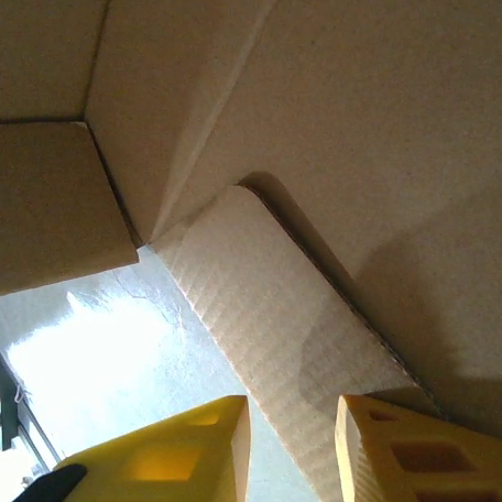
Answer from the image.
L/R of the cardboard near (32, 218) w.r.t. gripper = left
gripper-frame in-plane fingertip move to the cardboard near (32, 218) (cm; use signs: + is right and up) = (-7.1, 3.0)
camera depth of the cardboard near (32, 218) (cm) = 11.7
